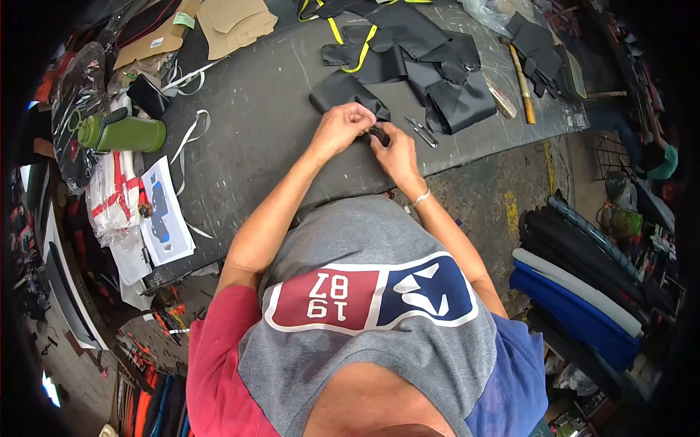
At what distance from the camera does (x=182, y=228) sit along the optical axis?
47.3 centimetres

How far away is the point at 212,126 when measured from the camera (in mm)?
437

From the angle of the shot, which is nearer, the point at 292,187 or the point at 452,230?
the point at 292,187

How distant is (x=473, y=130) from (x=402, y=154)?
281mm

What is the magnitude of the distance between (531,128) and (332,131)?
656mm

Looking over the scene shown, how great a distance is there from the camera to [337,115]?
1.142ft

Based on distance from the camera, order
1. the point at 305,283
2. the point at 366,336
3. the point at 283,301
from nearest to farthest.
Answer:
the point at 366,336
the point at 283,301
the point at 305,283

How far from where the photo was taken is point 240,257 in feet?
1.048

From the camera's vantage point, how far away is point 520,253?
1.592 m

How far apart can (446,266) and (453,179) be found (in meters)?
1.353

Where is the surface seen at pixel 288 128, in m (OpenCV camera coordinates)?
(-0.148, -0.226, 0.457)

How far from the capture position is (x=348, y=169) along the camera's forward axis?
0.495m

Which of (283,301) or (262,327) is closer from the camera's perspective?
(262,327)

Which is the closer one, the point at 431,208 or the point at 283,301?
the point at 283,301

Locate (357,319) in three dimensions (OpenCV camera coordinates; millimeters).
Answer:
(3, 100, 233)

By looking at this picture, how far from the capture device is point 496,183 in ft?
4.842

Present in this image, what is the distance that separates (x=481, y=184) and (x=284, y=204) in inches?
60.73

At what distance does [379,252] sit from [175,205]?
54.4 cm

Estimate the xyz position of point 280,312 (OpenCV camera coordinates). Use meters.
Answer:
(-0.080, 0.091, 0.221)

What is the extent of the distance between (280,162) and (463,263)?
1.430 ft

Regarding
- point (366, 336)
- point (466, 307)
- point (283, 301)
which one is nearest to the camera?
point (366, 336)

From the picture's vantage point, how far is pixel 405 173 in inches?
15.50

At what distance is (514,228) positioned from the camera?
160.7 centimetres
